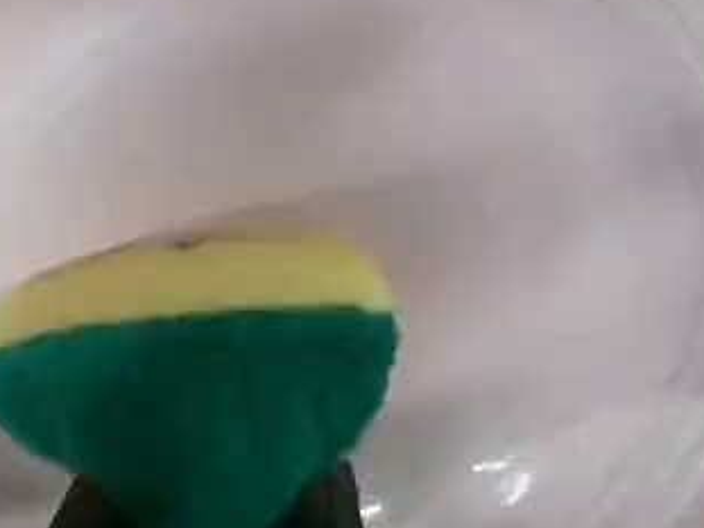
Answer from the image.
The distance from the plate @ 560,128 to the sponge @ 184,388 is 8 centimeters.
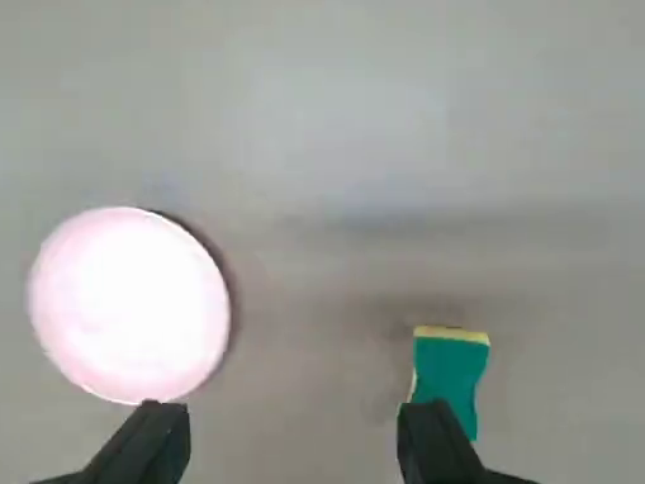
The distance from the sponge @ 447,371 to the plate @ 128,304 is 32 centimeters.
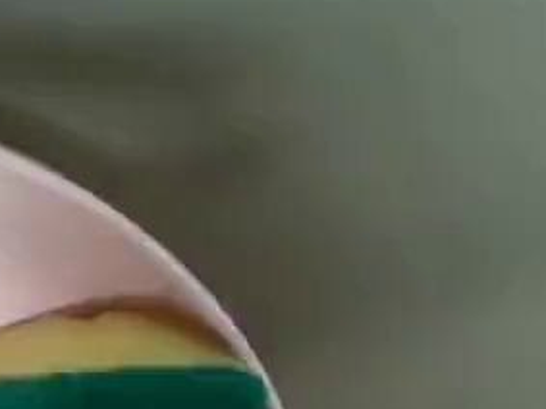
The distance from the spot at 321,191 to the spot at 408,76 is 3 centimeters.
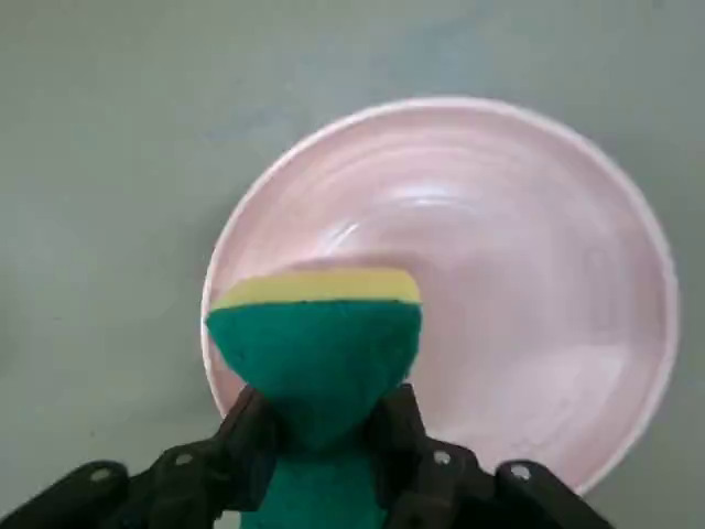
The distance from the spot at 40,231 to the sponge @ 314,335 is 16 centimeters.
